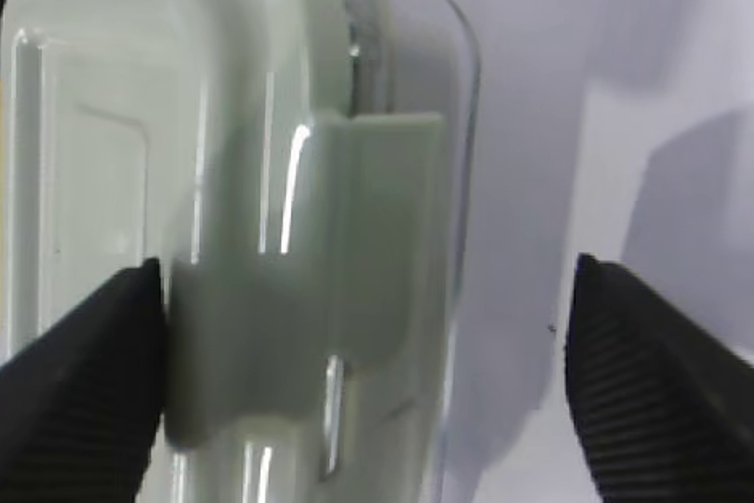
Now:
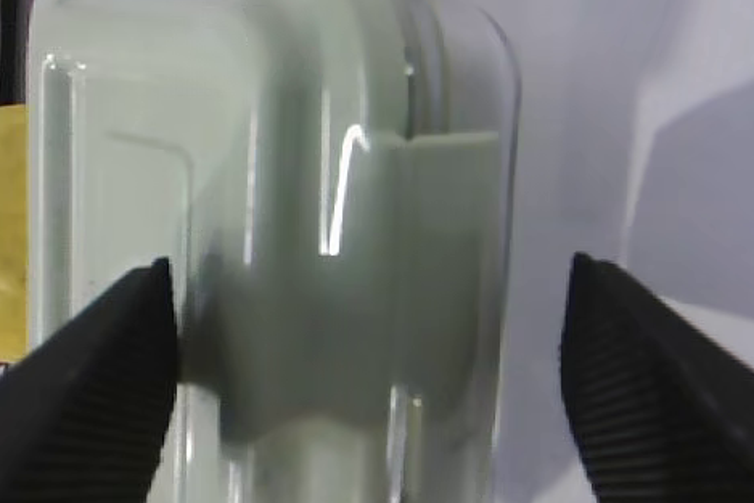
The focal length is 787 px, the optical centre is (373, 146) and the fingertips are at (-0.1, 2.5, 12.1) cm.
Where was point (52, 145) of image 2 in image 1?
[23, 118]
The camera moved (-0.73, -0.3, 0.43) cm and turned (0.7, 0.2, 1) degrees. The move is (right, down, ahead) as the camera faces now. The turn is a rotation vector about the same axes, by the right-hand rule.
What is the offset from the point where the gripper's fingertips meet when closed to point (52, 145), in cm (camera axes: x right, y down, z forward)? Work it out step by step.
Same point in image 1: (23, 118)
Lens distortion: small
Without the rotation = (23, 118) rotated by (-0.7, -0.2, -1) degrees = (19, 134)
Disparity in x = 19 - 52 = -33 px
Pixels from centre = 19 - 373 = -354 px
Depth = (focal length × move right - pixels from centre × move ahead) / disparity = (787 × (-0.73) - (-354) × 0.43) / (-33) = (-574.51 - (-152.22)) / (-33) = -422.29 / (-33) = 12.8 cm
Right of the camera = (x - centre x) × depth / focal length = (52 - 373) × 12.8 / 787 = -5.2 cm
Down from the camera = (y - centre y) × depth / focal length = (145 - 146) × 12.8 / 787 = 0.0 cm
From the fingertips = (right, down, depth) - fingertips = (-5.2, 0.0, 12.8) - (-0.1, 2.5, 12.1) = (-5.1, -2.5, 0.7) cm
If I closed now, would that point be between the fingertips? no
